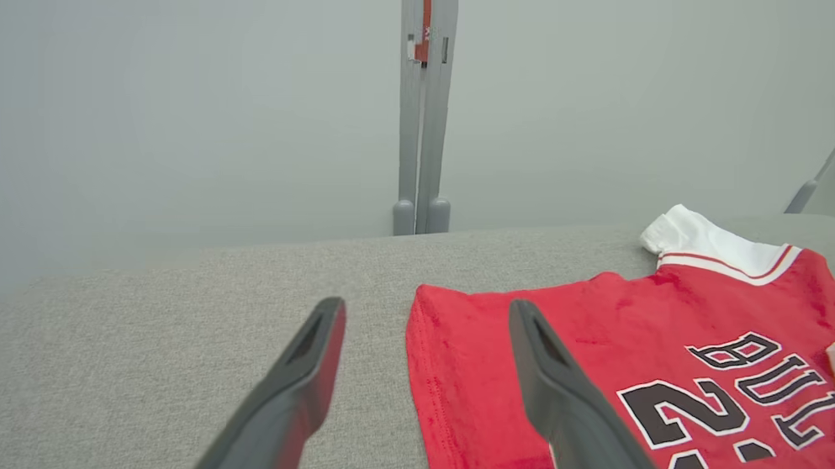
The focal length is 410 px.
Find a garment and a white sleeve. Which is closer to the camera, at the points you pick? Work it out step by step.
Garment: at (805, 465), depth ≈ 23.8 cm
White sleeve: at (681, 236), depth ≈ 39.9 cm
Comparison: 23.8 < 39.9
Closer to the camera: garment
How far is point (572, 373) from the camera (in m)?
0.08
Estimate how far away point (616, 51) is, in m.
0.66
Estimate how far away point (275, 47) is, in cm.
55.8
